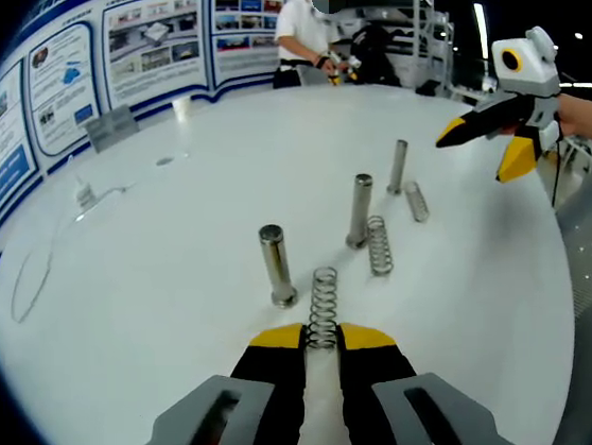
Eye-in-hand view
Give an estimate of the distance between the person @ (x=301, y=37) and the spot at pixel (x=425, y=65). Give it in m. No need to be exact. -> About 2.02 meters.
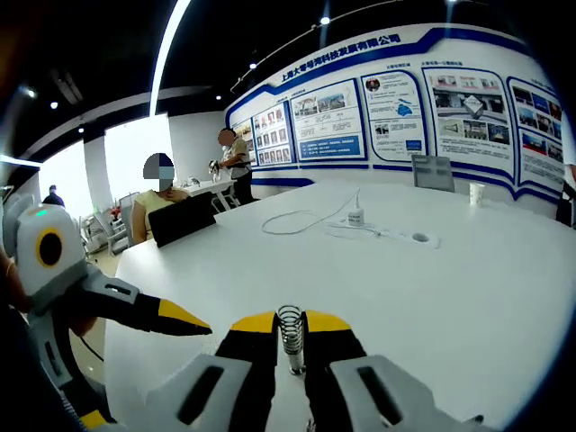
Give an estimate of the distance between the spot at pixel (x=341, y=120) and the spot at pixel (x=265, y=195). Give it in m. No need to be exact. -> About 2.39 meters.
